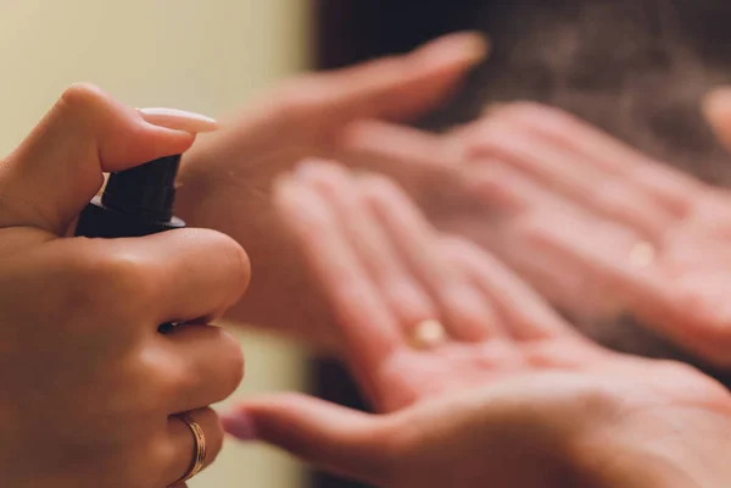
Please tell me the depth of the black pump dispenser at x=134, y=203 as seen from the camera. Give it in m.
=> Approximately 0.254 meters
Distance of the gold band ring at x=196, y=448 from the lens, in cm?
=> Approximately 26.7 centimeters
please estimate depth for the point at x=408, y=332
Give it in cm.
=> Approximately 38.5 centimeters
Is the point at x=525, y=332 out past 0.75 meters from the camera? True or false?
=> False
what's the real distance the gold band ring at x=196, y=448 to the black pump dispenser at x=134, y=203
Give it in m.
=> Approximately 0.067 meters
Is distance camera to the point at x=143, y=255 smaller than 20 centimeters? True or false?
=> False
